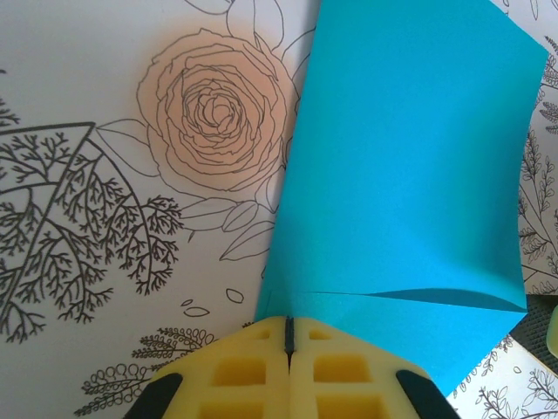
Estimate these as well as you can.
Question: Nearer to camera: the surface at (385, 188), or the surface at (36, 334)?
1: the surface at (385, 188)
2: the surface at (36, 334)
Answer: 2

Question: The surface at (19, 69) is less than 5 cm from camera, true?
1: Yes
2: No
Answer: 2

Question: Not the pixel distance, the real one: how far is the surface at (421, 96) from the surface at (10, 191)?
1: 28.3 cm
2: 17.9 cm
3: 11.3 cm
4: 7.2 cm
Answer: 3

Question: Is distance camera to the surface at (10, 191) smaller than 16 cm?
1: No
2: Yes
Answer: 2

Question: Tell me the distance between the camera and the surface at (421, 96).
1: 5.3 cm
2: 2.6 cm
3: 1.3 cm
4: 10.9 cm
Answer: 4

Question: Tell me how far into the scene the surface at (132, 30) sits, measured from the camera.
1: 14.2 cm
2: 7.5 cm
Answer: 2

